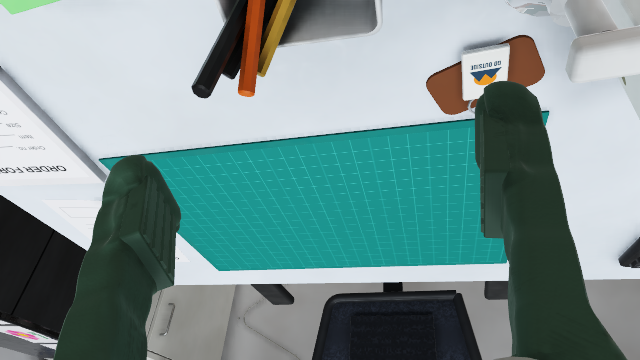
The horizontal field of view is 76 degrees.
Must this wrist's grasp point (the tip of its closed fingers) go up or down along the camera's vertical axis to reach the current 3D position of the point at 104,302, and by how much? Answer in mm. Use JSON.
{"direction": "down", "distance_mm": 34}

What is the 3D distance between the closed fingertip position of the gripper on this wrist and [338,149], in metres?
0.312

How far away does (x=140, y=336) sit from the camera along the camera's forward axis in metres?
0.094

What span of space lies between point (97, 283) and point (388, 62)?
0.305 meters

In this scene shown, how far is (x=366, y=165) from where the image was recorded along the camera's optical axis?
46.6cm

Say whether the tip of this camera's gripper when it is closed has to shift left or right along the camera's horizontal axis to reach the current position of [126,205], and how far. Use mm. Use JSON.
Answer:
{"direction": "left", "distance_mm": 53}

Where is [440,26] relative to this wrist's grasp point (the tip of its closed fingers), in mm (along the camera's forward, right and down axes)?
(183, 96, -112)

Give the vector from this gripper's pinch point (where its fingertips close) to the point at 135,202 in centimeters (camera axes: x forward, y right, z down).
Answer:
(-1.9, -5.1, 1.4)

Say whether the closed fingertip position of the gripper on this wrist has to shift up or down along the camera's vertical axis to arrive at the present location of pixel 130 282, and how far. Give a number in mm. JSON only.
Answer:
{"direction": "down", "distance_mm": 33}

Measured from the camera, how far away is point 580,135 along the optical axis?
1.328ft

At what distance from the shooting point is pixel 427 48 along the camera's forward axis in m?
0.336

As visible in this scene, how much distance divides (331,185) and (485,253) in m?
0.285

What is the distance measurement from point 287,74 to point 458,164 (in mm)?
215

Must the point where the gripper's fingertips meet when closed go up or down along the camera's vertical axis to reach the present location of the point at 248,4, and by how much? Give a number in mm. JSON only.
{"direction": "up", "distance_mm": 86}

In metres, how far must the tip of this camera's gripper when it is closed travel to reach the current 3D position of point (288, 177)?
0.363

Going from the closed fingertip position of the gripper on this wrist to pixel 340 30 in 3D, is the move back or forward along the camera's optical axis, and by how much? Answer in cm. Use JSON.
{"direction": "forward", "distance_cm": 9.0}

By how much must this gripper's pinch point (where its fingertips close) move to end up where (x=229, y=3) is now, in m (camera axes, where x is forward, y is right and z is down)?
(0.089, -0.048, -0.089)

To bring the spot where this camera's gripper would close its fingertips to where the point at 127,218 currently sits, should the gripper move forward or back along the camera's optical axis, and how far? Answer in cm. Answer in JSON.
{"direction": "back", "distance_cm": 2.5}

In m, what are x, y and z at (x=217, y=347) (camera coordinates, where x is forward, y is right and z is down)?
(2.133, -0.535, 0.874)

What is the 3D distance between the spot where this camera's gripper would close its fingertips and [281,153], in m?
0.327
